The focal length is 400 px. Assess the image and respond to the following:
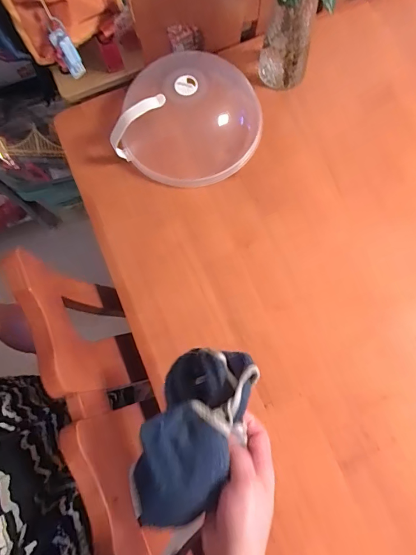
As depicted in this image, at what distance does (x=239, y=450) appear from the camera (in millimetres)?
379

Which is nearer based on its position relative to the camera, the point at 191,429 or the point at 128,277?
the point at 191,429

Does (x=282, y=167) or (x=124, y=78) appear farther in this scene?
(x=124, y=78)

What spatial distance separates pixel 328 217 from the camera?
641 millimetres

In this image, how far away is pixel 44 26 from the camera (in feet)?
1.953

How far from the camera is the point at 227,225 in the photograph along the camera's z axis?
2.126ft

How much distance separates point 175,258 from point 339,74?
453 mm

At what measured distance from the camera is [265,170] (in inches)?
26.51

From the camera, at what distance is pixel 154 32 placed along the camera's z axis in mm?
717

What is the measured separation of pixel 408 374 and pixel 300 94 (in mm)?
511

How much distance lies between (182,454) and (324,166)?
0.507 meters

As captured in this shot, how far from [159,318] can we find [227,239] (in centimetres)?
16.9

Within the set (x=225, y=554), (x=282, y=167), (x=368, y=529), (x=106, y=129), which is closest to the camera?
(x=225, y=554)

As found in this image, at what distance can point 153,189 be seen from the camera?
27.38 inches

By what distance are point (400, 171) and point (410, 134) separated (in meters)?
0.072

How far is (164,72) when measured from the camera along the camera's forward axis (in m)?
0.662

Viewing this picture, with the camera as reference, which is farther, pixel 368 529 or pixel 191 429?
pixel 368 529

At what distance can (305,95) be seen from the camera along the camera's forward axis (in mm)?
712

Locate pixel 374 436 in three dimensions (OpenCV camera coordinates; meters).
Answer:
(0.244, 0.232, 0.579)

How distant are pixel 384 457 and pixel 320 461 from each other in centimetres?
9.2

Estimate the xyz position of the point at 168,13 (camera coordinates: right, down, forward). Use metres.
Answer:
(-0.067, -0.450, 0.675)

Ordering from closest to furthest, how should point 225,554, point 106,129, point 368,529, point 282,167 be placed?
point 225,554 → point 368,529 → point 282,167 → point 106,129

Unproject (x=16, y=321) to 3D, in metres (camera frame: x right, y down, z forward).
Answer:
(-0.283, 0.065, 0.586)
